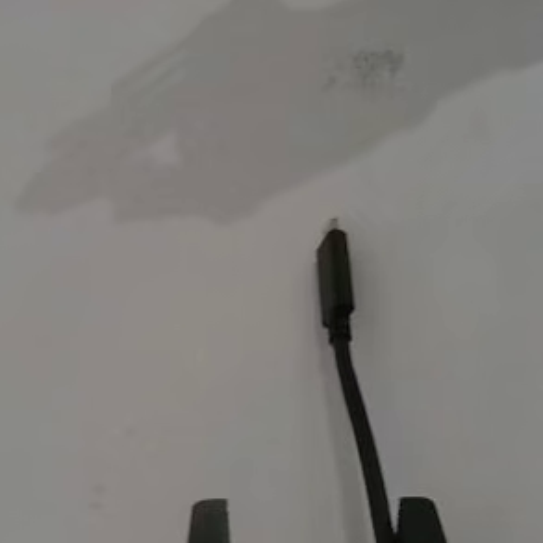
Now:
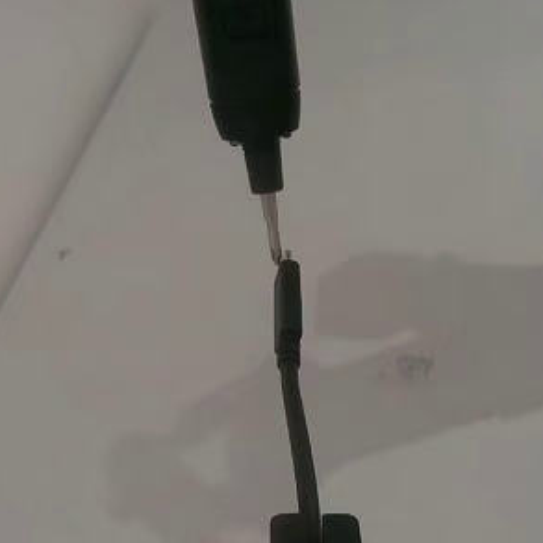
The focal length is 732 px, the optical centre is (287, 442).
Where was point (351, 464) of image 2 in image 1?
[285, 199]
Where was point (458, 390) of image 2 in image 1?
[438, 91]
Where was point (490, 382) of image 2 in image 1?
[483, 78]
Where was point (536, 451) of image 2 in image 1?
out of view
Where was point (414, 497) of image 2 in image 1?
[370, 238]
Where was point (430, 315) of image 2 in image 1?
out of view
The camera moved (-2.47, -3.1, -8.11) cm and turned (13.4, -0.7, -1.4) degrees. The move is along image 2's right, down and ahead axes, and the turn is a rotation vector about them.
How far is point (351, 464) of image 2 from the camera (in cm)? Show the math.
Same point in image 1: (285, 199)
Lens distortion: small
Corrected for the turn = (285, 199) rotated by (-13.4, 0.7, 1.4) degrees = (297, 379)
Shift in y = 379 - 464 = -85 px
Pixels from centre = 379 - 442 = -63 px
Depth = (focal length * move down - pixels from centre * move ahead) / shift = (732 * (-3.1) - (-63) * (-8.11)) / (-85) = (-2269.2 - 510.93) / (-85) = -2780.13 / (-85) = 32.7 cm
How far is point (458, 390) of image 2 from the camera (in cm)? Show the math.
Same point in image 1: (438, 91)
Lens distortion: small
Corrected for the turn = (438, 91) rotated by (-13.4, 0.7, 1.4) degrees = (441, 286)
Shift in y = 286 - 390 = -104 px
Pixels from centre = 286 - 442 = -156 px
Depth = (focal length * move down - pixels from centre * move ahead) / shift = (732 * (-3.1) - (-156) * (-8.11)) / (-104) = (-2269.2 - 1265.16) / (-104) = -3534.36 / (-104) = 34.0 cm
